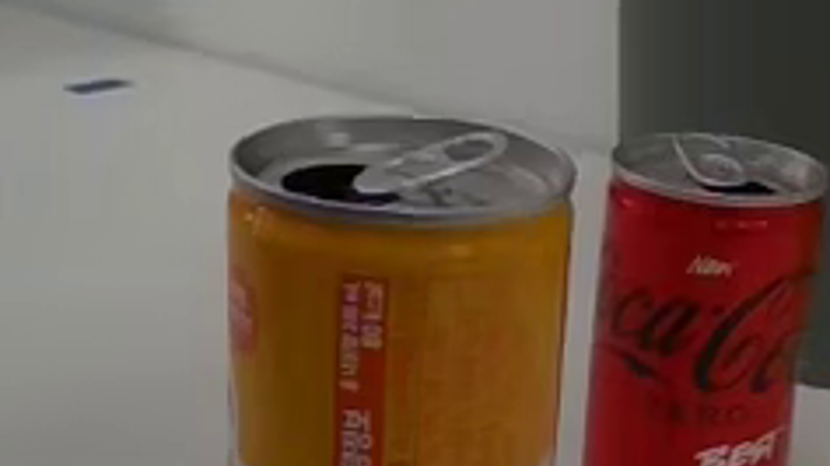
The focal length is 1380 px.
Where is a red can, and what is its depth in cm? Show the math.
Location: (705, 282)
Edge pixels: (592, 353), (794, 373)
Size in the image = √((794 - 592)² + (373 - 353)²) = 203 px
True size ≈ 4.8 cm
Depth = focal length · true size / size in the image = 1380 · 4.8 / 203 = 32.6 cm
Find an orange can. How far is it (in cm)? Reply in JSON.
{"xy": [397, 338], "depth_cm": 19.2}
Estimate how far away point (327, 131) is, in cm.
22.3
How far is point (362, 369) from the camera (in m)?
0.193
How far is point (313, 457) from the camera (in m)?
0.198
